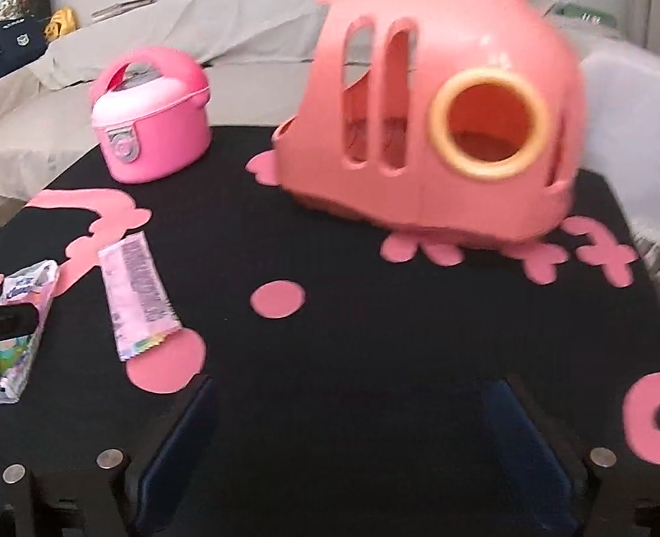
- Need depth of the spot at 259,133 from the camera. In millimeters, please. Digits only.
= 370
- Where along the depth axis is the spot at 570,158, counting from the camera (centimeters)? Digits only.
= 18.2
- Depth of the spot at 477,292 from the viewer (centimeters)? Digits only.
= 19.9
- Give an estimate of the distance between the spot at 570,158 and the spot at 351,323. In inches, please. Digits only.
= 6.2
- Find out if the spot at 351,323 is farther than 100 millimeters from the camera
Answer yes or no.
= Yes.
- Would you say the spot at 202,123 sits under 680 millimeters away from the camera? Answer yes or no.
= Yes.
